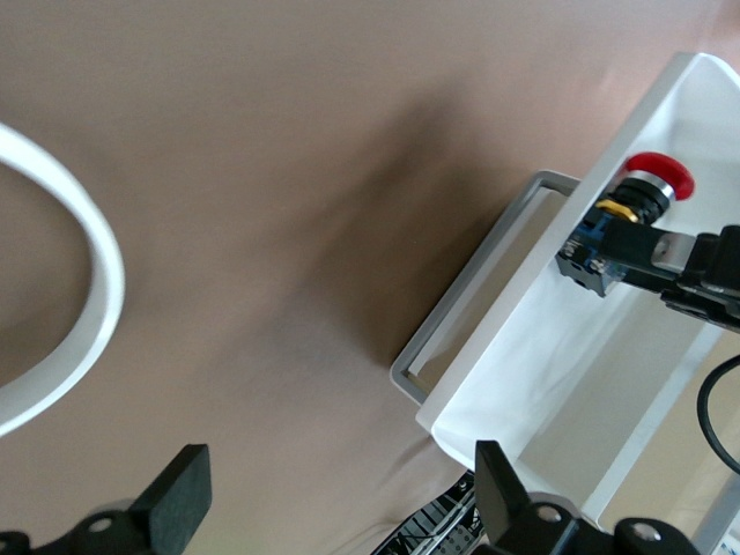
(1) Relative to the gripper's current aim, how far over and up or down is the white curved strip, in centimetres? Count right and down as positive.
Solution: [-15.8, -0.4]
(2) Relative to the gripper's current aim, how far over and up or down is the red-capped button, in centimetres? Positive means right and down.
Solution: [18.9, -12.5]
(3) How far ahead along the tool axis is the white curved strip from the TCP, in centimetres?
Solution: 5.9
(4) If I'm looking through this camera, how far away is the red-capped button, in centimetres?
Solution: 27.7
